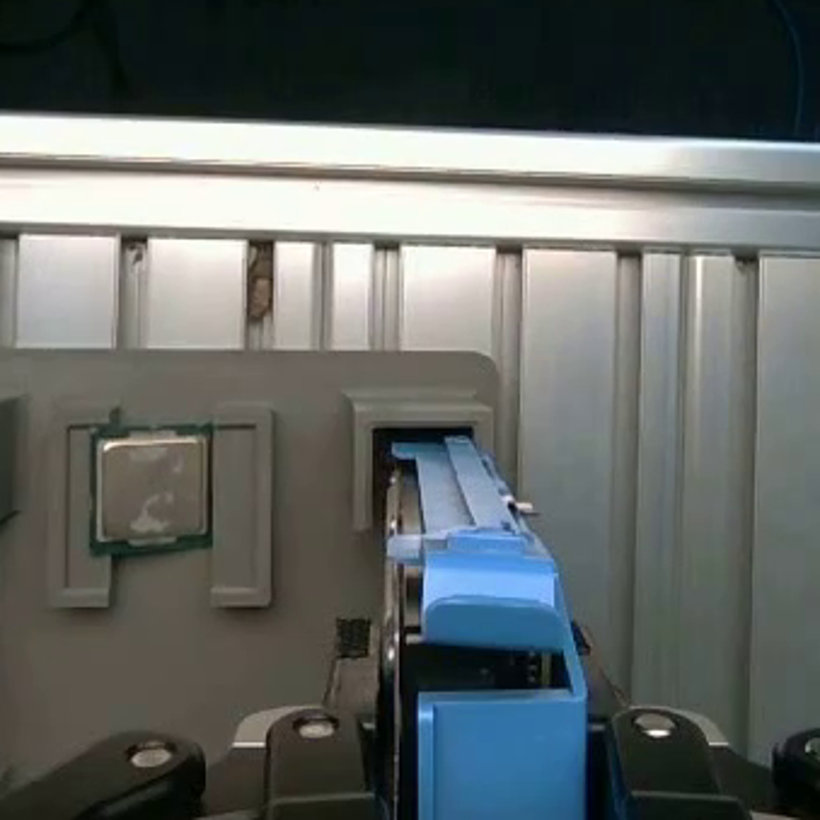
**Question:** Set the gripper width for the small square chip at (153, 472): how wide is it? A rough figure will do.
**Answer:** 33 mm.

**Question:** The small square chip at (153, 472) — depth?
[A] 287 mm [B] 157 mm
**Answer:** A

